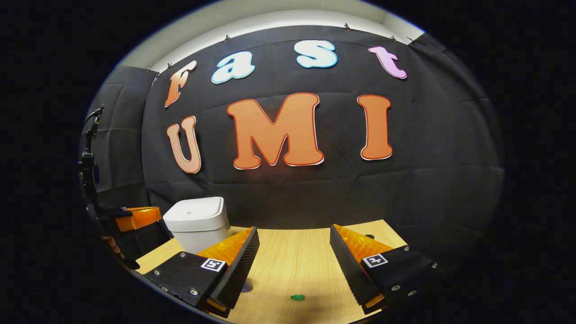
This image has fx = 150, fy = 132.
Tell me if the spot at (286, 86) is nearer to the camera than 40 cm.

No.

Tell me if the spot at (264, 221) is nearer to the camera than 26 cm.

No.

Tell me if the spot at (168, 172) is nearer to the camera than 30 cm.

No.

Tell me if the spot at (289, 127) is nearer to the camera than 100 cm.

Yes.

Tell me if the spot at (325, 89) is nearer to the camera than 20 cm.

No.

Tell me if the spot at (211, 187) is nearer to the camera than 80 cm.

Yes.

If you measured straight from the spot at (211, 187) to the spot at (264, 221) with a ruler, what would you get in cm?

31.8 cm.

